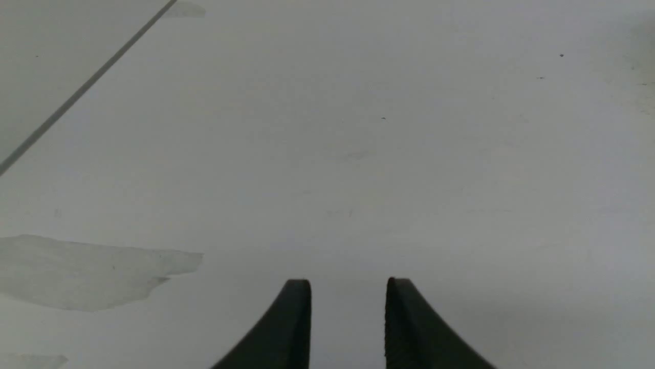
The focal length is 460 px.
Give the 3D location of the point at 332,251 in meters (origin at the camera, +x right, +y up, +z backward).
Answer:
(0.001, -0.036, -0.271)

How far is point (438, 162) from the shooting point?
0.320 m

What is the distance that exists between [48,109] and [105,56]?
9.0 cm

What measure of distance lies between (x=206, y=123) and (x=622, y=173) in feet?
0.979

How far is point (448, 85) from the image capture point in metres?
0.385

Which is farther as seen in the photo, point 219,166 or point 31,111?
point 31,111

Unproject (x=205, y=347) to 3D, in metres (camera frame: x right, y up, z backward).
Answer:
(-0.063, -0.079, -0.233)

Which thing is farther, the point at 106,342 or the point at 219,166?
the point at 219,166

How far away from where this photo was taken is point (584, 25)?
0.443 meters

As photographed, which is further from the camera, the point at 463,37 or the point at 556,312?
the point at 463,37

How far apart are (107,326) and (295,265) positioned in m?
0.103

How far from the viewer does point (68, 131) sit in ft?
1.208

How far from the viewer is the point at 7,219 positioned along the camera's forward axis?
0.304m

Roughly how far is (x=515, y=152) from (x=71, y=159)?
1.051 feet

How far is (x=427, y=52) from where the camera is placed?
425 mm

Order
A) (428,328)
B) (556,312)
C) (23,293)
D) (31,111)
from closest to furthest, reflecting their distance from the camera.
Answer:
(428,328), (556,312), (23,293), (31,111)

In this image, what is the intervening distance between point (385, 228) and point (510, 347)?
94mm

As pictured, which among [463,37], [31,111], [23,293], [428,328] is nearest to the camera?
[428,328]

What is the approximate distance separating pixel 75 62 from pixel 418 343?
472 millimetres

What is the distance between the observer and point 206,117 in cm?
37.2

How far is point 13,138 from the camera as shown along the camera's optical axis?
0.367 meters

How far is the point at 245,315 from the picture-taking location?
244 mm

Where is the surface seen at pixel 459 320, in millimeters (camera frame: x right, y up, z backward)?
(65, -66, -236)
